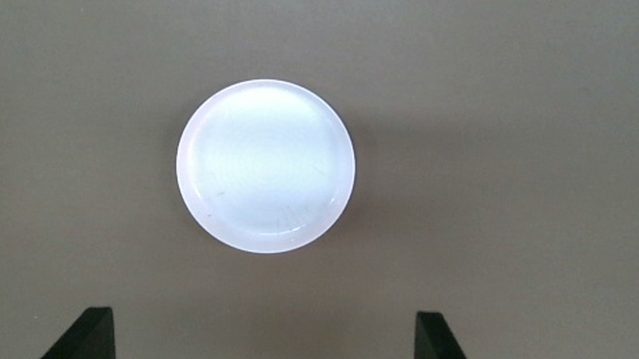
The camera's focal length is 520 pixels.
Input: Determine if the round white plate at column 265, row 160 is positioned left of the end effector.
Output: Yes
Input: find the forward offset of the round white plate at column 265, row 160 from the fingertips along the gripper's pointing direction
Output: Around 0.380 meters
